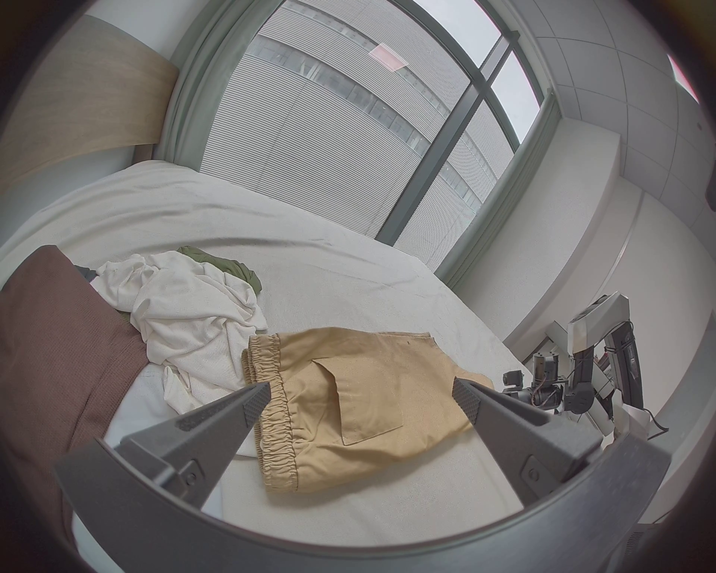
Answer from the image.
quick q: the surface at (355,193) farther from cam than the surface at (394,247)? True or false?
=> false
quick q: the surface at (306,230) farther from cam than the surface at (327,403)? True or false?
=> true
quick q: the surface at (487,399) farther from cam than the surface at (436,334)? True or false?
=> false
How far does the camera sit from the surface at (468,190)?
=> 57.4 inches
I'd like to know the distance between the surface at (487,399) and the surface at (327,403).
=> 6.4 inches
